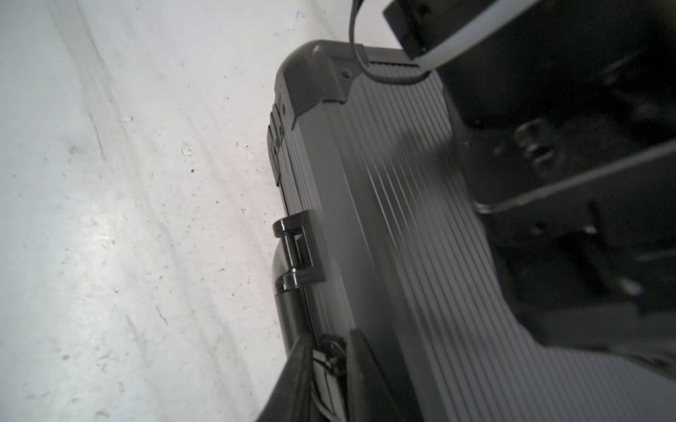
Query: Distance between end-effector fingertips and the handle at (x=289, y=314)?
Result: 56 mm
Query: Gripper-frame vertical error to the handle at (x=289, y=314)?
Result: down by 27 mm
